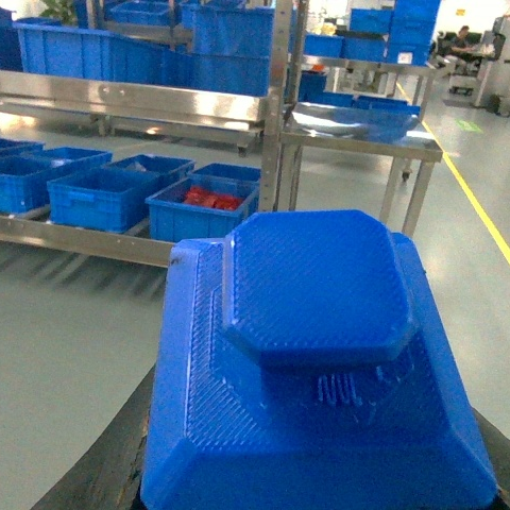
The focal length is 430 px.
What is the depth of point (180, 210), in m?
1.565
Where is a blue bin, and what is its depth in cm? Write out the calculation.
Position in the image: (309, 392)
Endpoints: (157, 360), (454, 360)
Span in pixels = 454 - 157 = 297 px
Real span ≈ 4.7 cm
Depth = focal length × real span / span in pixels = 430 × 4.7 / 297 = 6.8 cm
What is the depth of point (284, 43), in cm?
129.4
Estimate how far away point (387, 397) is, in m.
0.063
